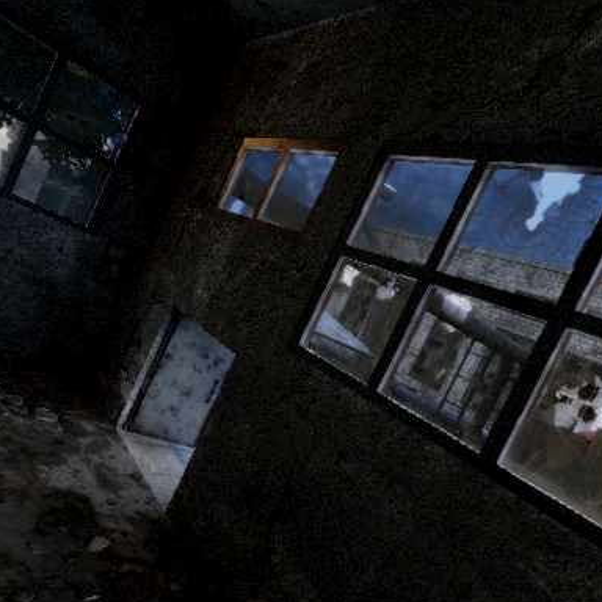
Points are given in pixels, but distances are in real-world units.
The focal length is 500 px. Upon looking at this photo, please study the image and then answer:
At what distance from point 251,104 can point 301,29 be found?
132 cm

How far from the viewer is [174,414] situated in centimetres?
845

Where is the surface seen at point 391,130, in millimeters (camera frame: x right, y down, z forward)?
(980, -1788, 5530)

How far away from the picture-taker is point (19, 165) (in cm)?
822

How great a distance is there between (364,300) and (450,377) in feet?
44.3

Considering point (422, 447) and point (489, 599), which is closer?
point (489, 599)

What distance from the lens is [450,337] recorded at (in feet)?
166

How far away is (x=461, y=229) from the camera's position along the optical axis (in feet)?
14.7

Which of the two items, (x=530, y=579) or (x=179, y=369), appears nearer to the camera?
(x=530, y=579)

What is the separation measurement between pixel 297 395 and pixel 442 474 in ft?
6.24

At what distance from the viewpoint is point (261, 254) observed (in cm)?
663

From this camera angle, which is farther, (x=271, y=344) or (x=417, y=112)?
(x=271, y=344)

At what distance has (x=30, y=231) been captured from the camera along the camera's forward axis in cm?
847

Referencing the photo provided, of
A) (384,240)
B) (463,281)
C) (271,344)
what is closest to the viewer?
(463,281)

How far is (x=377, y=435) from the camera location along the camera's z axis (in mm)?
4189

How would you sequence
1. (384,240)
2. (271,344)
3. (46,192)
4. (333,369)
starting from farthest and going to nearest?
(46,192)
(384,240)
(271,344)
(333,369)

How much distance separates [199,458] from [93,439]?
7.34 ft

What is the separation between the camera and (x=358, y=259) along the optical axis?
524 centimetres

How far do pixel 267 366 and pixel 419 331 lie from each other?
29.8 m

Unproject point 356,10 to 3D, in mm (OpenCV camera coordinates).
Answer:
(754, -3778, 6967)

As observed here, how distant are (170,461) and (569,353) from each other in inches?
968

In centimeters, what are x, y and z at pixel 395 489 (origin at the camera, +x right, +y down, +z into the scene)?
(76, 152, 385)

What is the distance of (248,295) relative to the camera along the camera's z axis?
256 inches
